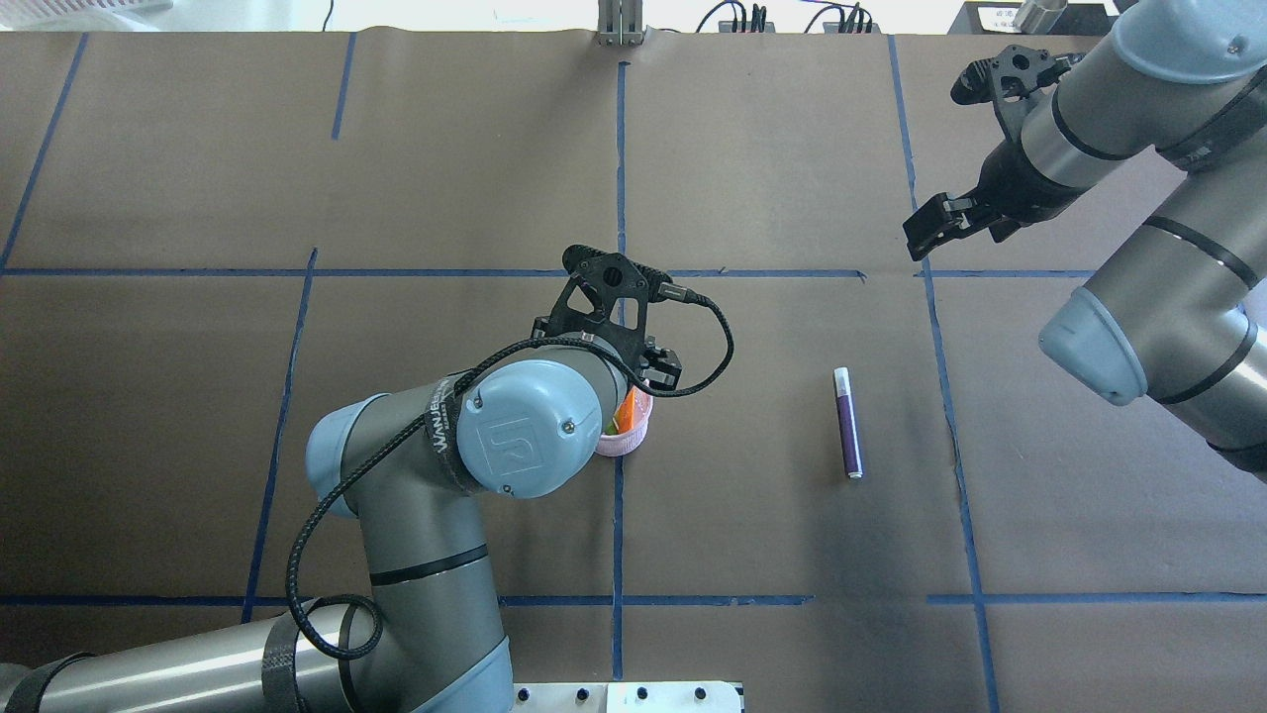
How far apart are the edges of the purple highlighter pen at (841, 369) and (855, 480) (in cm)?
13.5
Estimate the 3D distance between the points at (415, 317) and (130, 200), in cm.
43.7
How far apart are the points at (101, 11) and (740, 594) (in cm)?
135.8
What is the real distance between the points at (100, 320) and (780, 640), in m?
0.902
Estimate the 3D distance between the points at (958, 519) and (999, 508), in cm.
5.0
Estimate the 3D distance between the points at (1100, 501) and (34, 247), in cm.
135.5
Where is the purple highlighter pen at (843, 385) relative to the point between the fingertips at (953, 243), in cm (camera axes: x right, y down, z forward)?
-7.3, 15.1, 13.1
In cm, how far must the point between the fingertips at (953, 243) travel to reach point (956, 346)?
20.2
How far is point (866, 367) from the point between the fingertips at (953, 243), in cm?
20.2
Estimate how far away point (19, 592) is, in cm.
74.9
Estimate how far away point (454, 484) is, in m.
0.433
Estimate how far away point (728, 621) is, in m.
0.753
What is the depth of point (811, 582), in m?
0.764
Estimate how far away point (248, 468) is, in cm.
80.2
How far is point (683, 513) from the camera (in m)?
0.791
